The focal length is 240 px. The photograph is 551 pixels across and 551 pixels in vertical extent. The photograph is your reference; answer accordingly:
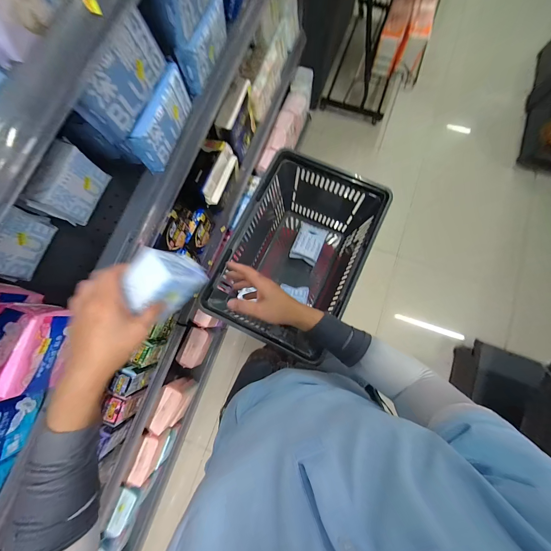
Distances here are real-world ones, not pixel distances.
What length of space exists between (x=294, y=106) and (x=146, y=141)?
0.874 metres

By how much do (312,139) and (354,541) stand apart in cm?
187.4

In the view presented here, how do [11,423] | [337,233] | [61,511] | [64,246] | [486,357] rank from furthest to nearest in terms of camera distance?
1. [486,357]
2. [337,233]
3. [64,246]
4. [11,423]
5. [61,511]

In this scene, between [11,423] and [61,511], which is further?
[11,423]

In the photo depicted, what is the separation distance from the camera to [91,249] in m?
0.504

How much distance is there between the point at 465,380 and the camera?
1041 millimetres

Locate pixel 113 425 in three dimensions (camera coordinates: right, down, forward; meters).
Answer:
(-0.406, 0.377, 0.613)

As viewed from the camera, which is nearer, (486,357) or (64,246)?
(64,246)

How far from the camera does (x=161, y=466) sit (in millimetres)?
937

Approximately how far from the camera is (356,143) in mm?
1450

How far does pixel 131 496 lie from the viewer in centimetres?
80.1

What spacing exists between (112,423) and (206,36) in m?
0.868

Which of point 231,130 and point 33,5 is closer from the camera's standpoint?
point 33,5

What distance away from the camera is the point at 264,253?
0.816 metres

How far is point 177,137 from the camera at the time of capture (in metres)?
0.475

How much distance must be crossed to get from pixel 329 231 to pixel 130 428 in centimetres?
83.6

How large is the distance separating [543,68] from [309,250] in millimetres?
2090

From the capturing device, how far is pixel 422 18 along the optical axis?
1058 millimetres

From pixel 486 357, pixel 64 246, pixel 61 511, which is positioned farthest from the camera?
pixel 486 357

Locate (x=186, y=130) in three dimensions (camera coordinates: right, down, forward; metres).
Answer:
(-0.178, -0.290, 0.491)

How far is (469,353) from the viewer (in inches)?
40.07

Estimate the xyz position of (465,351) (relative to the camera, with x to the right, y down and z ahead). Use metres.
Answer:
(0.801, 0.321, 1.029)

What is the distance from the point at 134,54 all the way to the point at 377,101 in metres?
1.512
